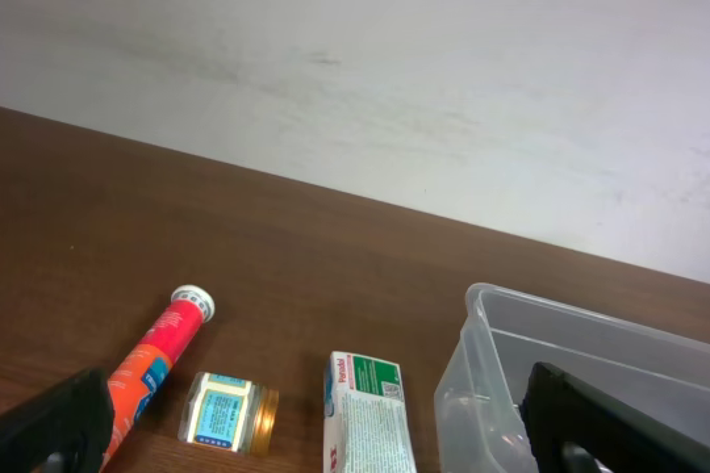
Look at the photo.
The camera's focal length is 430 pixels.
### Starting from the current fingertip position, how should the arm move in the gripper frame to reach the gold lid?
[a] left 3.0 centimeters, then up 12.4 centimeters, then forward 11.2 centimeters
[b] left 3.0 centimeters, then down 12.4 centimeters, then forward 11.2 centimeters
[c] right 3.0 centimeters, then up 12.4 centimeters, then forward 11.2 centimeters
[d] right 3.0 centimeters, then down 12.4 centimeters, then forward 11.2 centimeters
b

### Looking at the image, how far left or right of the fingertips is the container at column 232, row 405?
[a] right 5.0 centimeters
[b] left 5.0 centimeters
b

